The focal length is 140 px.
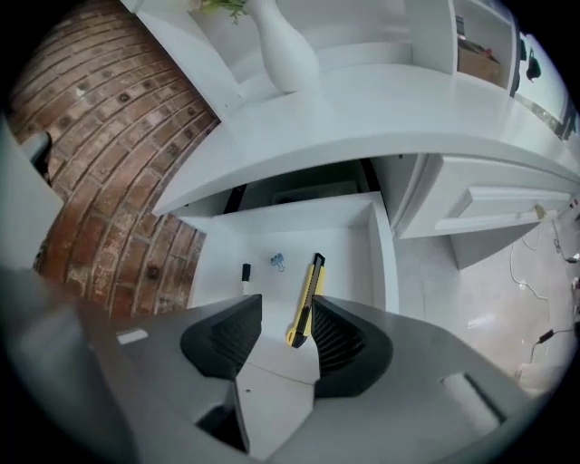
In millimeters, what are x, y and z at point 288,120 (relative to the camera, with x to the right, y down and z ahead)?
(0, -114, 121)

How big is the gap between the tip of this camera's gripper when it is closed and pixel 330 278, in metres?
0.15

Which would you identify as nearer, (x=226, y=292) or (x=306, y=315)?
(x=306, y=315)

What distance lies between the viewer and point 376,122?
72mm

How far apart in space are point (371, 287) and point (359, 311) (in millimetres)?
168

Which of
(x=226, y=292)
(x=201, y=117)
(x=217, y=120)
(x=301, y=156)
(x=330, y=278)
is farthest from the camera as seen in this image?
(x=217, y=120)

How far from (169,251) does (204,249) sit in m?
0.16

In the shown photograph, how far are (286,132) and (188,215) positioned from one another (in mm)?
271

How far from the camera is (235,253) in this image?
13.07 inches

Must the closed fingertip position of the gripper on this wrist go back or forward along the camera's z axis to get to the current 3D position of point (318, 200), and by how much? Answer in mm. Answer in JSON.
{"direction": "forward", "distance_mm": 107}

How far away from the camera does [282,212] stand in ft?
0.80

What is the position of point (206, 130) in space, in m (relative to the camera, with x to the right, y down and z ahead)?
(-0.331, -0.401, 0.428)

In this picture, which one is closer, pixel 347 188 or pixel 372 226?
pixel 372 226

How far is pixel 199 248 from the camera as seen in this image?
1.354 ft

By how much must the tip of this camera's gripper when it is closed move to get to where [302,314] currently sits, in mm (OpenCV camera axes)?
(30, 90, 100)

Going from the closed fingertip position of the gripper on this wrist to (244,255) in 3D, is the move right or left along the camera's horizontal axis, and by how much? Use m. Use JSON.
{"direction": "left", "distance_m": 0.101}

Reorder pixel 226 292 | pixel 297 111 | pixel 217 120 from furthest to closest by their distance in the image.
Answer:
pixel 217 120, pixel 226 292, pixel 297 111

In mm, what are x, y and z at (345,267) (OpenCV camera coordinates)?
(99, 66, 223)

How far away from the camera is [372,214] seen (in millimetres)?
192

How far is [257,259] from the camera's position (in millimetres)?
299

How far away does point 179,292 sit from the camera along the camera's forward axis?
32.6 centimetres

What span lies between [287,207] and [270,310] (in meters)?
0.20

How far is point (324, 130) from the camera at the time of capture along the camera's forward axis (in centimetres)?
8.6

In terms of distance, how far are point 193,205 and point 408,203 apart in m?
0.38

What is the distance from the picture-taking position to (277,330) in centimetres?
21.7

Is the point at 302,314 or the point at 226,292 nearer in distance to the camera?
the point at 302,314

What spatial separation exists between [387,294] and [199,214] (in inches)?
14.73
